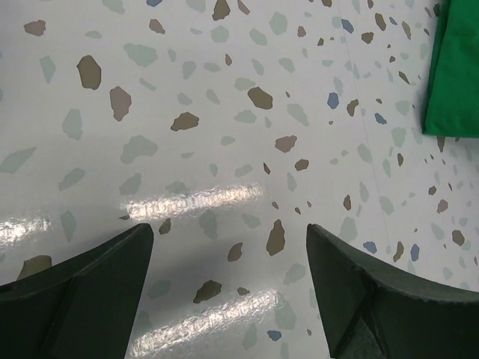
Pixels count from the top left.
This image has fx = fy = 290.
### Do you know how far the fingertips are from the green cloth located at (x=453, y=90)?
299 millimeters

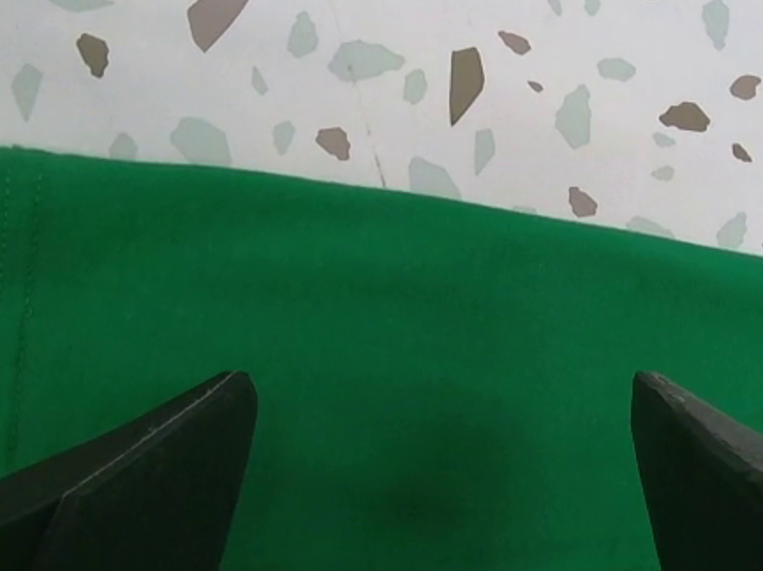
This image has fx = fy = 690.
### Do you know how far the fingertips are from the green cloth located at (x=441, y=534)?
57 millimeters

